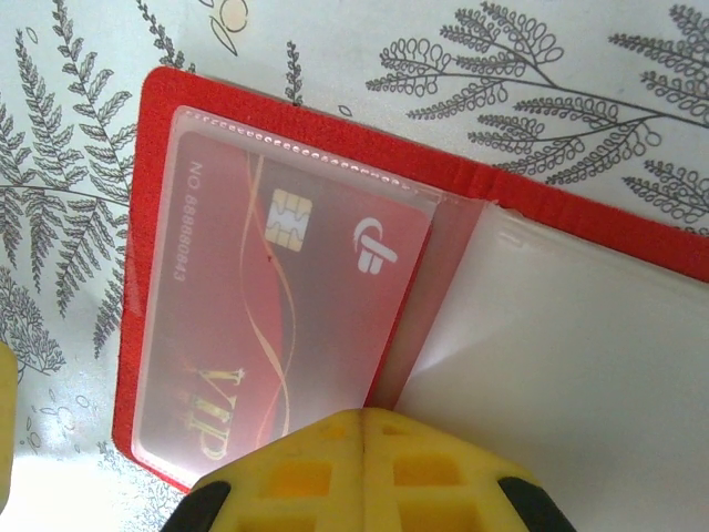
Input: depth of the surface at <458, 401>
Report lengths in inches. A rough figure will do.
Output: Roughly 3 inches
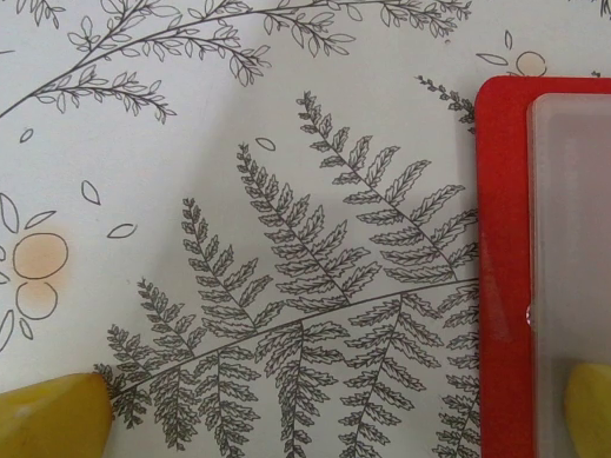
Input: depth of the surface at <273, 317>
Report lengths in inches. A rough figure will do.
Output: Roughly 4 inches
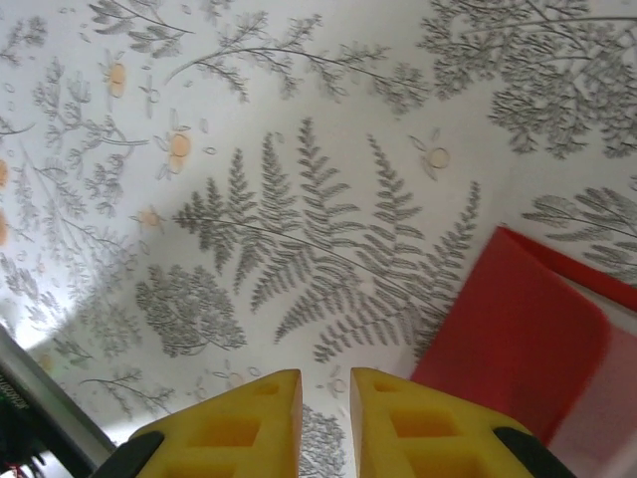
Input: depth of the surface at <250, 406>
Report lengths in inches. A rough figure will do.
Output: Roughly 3 inches
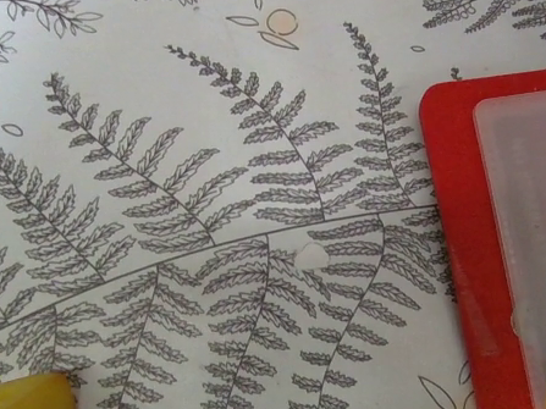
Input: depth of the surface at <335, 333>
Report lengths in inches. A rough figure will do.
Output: Roughly 4 inches
